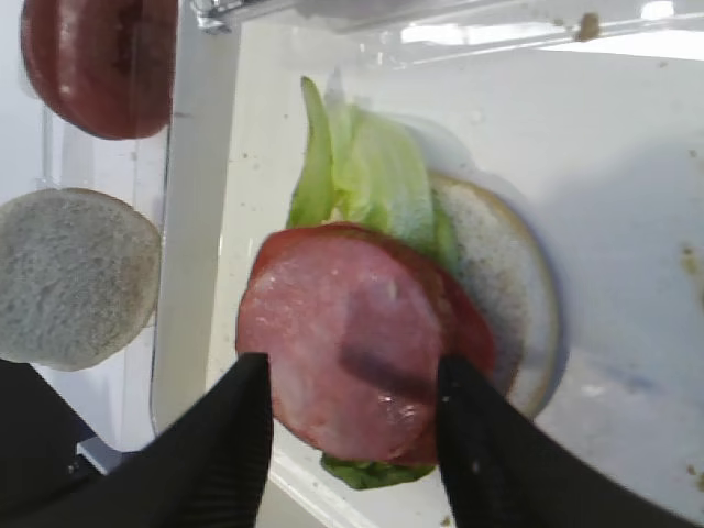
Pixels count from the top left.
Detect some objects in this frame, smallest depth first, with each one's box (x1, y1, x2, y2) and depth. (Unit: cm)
- pink ham slice: [237, 224, 493, 464]; 13.5 cm
- white tray: [206, 1, 704, 528]; 13.9 cm
- round white bread slice: [431, 175, 560, 417]; 14.5 cm
- green lettuce leaf: [432, 200, 460, 276]; 15.0 cm
- green lettuce leaf: [329, 105, 436, 255]; 15.5 cm
- green lettuce leaf: [287, 77, 334, 228]; 18.6 cm
- red tomato slice: [21, 0, 178, 140]; 22.3 cm
- clear plastic container: [0, 0, 178, 451]; 22.4 cm
- round white bread slice: [0, 189, 161, 371]; 24.8 cm
- white tray: [0, 0, 167, 451]; 37.4 cm

